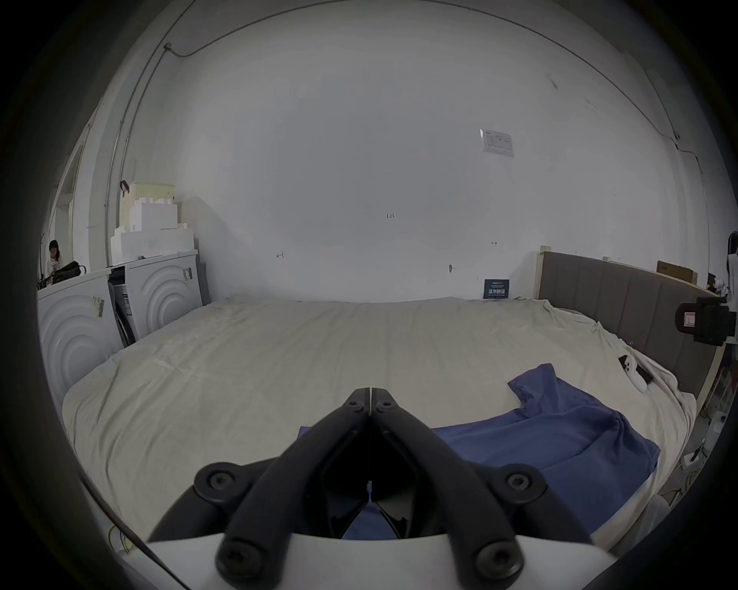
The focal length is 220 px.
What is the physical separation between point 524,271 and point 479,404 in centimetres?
111.4

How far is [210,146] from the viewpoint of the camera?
3.393 feet

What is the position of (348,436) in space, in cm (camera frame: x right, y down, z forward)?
(-0.8, 5.3, 7.1)

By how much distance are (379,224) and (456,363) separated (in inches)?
33.02

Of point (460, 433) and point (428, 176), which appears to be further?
point (428, 176)

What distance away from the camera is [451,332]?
29.00 inches

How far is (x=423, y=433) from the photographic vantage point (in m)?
0.07

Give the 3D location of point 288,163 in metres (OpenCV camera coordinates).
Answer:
(-0.477, -0.772, 1.068)

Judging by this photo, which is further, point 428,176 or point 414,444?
point 428,176

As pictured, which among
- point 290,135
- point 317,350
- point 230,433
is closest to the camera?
point 230,433

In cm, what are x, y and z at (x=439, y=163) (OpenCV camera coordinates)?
(38.4, -73.0, 102.5)

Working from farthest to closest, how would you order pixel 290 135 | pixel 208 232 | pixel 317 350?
1. pixel 208 232
2. pixel 290 135
3. pixel 317 350

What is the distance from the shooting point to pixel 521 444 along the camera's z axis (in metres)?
0.27

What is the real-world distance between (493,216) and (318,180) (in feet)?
3.34

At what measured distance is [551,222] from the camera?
3.394 feet

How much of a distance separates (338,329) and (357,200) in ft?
2.35

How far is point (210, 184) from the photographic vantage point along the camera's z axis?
1.11m

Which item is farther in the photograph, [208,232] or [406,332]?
[208,232]

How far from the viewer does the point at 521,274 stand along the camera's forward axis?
3.747 ft

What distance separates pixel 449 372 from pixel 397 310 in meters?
0.51

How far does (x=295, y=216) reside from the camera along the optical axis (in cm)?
114.7

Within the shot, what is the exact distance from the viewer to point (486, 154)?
0.98 m

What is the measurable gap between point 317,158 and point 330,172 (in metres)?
0.13
